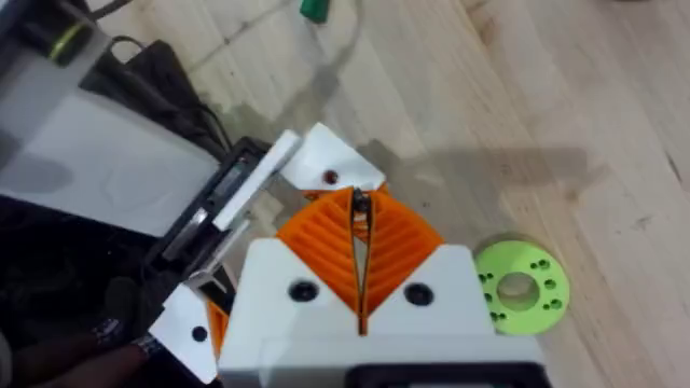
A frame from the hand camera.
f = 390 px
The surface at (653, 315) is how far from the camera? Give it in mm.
362 millimetres

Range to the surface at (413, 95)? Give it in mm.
395 millimetres

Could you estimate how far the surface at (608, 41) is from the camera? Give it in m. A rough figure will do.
0.35 metres

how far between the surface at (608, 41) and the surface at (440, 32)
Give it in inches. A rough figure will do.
6 inches

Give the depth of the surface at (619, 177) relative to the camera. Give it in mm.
360 millimetres

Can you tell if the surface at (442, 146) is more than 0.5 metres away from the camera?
No

